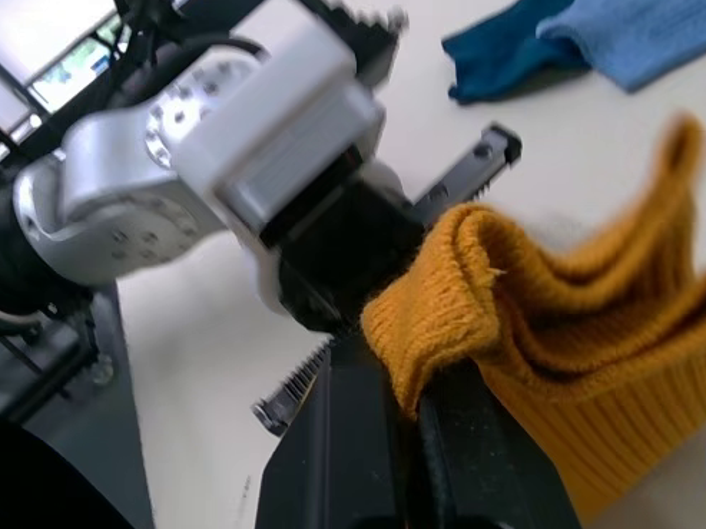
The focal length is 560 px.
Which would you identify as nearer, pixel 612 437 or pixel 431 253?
pixel 431 253

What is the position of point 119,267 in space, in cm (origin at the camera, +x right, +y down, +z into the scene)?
(-10.4, 0.2, 24.6)

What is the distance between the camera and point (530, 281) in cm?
8.9

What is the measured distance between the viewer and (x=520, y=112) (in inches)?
10.55

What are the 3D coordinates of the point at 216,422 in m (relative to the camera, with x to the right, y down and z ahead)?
(-0.061, 0.070, 0.244)

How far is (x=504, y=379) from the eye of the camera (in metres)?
0.09

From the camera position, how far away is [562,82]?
267mm

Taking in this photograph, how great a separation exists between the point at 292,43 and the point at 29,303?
199 millimetres

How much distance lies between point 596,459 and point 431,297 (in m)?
0.07

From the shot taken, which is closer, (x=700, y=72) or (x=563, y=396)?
(x=563, y=396)

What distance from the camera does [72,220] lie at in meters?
0.22

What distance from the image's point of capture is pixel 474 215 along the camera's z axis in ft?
0.27

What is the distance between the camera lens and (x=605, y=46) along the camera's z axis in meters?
0.26

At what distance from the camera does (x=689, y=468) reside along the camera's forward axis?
137 mm

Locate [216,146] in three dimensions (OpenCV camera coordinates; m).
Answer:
(-0.030, -0.025, 0.123)

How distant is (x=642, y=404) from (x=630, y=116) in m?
0.16

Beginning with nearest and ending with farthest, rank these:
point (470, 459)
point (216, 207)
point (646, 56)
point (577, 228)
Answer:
point (470, 459) < point (216, 207) < point (577, 228) < point (646, 56)

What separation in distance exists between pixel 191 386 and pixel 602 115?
0.22m

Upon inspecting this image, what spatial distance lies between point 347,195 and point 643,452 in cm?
10.0

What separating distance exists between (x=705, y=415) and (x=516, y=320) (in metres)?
0.07

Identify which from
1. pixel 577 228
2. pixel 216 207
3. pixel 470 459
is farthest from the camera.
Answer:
pixel 577 228

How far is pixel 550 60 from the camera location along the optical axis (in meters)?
0.27
